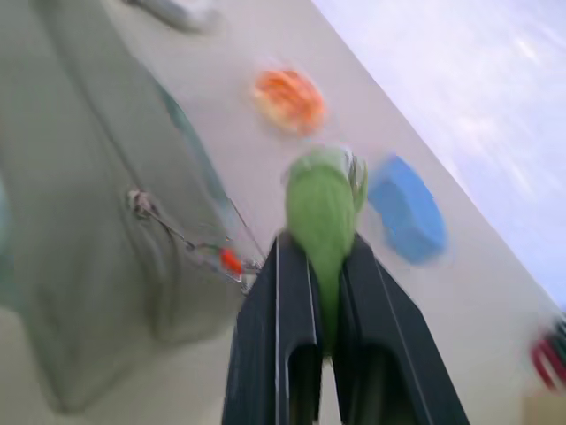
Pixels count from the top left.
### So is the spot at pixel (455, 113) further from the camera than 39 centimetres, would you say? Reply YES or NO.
YES

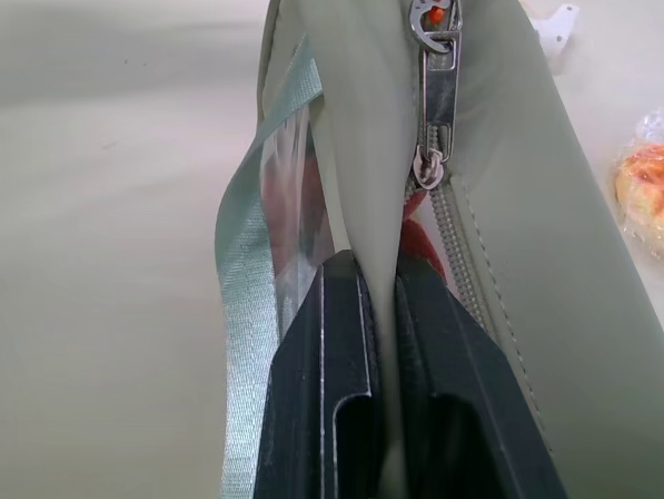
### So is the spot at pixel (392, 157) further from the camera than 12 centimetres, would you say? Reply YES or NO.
NO

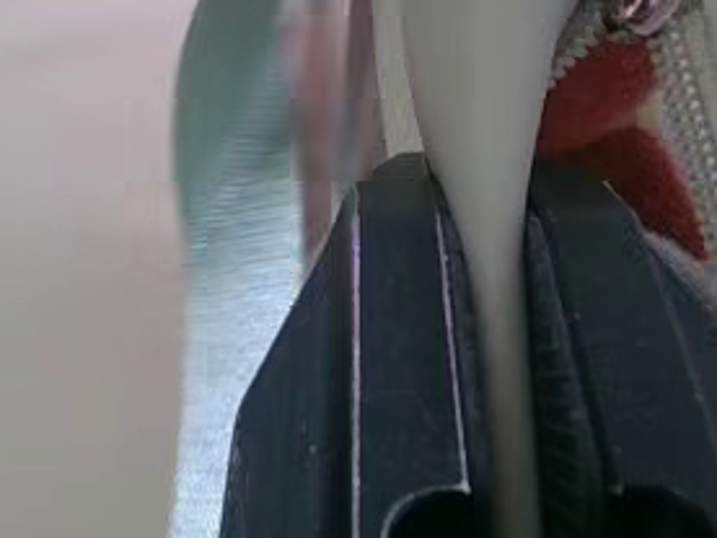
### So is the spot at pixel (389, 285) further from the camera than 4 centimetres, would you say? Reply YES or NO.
YES

